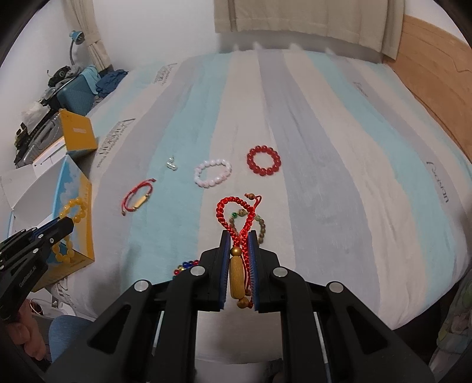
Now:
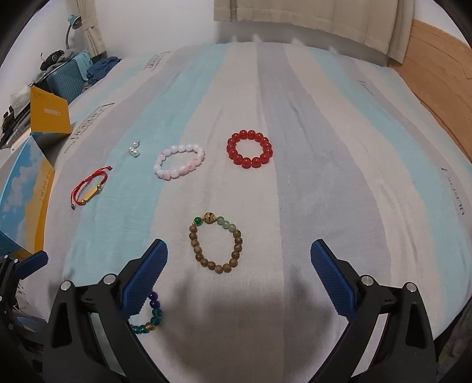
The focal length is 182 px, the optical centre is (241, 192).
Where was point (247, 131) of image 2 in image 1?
[261, 146]
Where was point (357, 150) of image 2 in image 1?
[347, 153]
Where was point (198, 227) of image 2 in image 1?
[234, 219]
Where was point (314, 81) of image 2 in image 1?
[312, 89]
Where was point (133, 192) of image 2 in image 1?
[179, 198]
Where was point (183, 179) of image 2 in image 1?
[218, 187]
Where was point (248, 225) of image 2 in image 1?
[268, 215]
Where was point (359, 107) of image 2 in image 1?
[352, 111]
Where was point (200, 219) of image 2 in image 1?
[236, 214]
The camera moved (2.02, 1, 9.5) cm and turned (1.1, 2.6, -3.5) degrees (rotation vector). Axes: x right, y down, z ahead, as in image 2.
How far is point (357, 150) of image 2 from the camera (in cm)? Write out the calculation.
Same point in image 1: (347, 153)
Lens distortion: too large to triangulate
Depth ≈ 27.4 cm
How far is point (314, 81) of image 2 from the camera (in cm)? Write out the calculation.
Same point in image 1: (312, 89)
Lens distortion: too large to triangulate
Depth ≈ 49.1 cm
